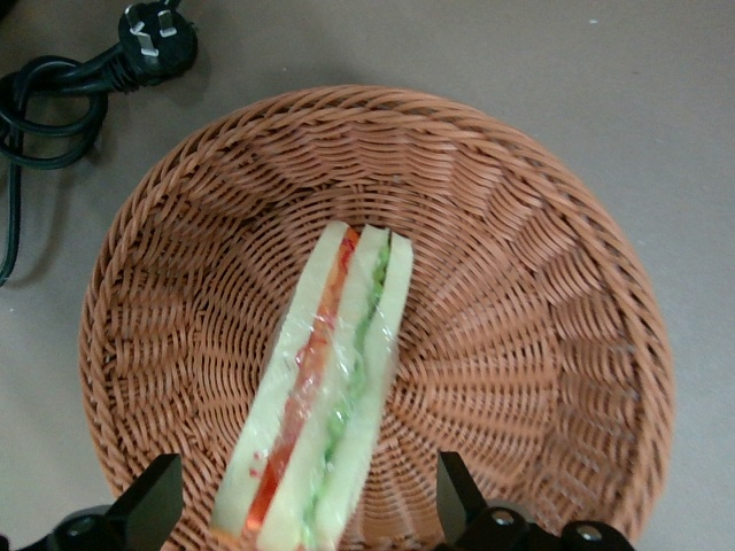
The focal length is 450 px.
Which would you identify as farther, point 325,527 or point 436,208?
point 436,208

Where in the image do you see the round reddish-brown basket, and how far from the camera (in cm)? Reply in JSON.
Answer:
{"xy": [528, 287], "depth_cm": 23.1}

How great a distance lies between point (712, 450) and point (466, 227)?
0.178 m

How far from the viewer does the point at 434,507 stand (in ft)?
0.839

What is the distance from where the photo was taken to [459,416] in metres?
0.240

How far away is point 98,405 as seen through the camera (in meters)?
0.239

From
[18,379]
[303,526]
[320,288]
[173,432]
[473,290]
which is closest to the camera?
[303,526]

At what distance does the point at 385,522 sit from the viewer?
262 mm

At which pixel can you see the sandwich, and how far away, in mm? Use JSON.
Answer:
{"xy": [334, 379], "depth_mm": 177}

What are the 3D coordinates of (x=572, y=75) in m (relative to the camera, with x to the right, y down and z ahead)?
(0.103, -0.105, 0.225)

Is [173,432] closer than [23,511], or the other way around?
[173,432]

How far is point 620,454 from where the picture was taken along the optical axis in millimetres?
199

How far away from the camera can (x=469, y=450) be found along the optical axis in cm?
24.4

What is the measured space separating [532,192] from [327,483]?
14.2 centimetres

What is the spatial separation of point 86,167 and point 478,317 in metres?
0.260

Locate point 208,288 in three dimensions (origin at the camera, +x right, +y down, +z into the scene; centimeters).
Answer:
(-9.7, 0.5, 26.5)

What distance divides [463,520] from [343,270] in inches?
4.98

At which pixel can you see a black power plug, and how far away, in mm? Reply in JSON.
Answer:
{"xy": [155, 30], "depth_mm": 235}

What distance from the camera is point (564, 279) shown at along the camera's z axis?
209 millimetres

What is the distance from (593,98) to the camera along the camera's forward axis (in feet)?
0.737
